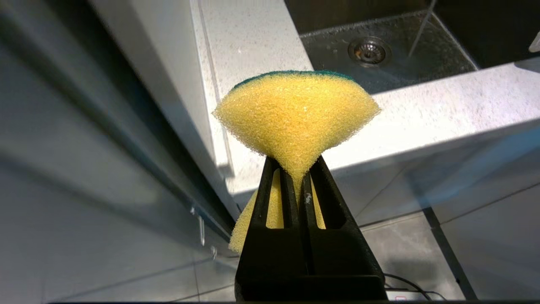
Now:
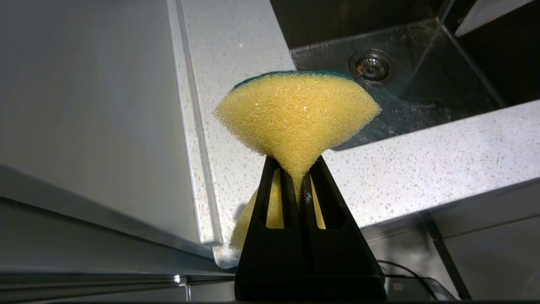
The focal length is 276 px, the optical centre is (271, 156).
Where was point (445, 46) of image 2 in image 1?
[435, 32]
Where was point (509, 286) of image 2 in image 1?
[502, 262]
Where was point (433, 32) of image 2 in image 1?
[423, 20]
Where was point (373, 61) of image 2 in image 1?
[370, 46]
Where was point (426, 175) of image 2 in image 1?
[414, 121]
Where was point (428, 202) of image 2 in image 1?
[416, 142]
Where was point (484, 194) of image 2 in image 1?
[465, 136]
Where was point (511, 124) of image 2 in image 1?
[490, 82]
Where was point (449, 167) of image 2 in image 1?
[434, 115]
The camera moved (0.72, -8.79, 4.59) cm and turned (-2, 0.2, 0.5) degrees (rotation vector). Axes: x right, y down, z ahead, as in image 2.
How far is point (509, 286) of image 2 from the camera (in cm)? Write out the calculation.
Same point in image 1: (502, 262)
Lens distortion: small
Corrected for the turn = (502, 262) rotated by (2, -0.2, -0.5) degrees = (498, 249)
Shift in y = 249 − 286 = -37 px
Pixels from centre = 249 − 156 = 93 px
Depth = (focal length × move down − pixels from centre × move ahead) / shift = (276 × (-8.79) − 93 × 4.59) / (-37) = (-2426.04 − 426.87) / (-37) = -2852.91 / (-37) = 77.1 cm
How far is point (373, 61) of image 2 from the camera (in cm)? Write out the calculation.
Same point in image 1: (370, 46)
Lens distortion: small
Corrected for the turn = (370, 46) rotated by (2, -0.2, -0.5) degrees = (369, 34)
Shift in y = 34 − 61 = -27 px
Pixels from centre = 34 − 156 = -122 px
Depth = (focal length × move down − pixels from centre × move ahead) / shift = (276 × (-8.79) − (-122) × 4.59) / (-27) = (-2426.04 − (-559.98)) / (-27) = -1866.06 / (-27) = 69.1 cm
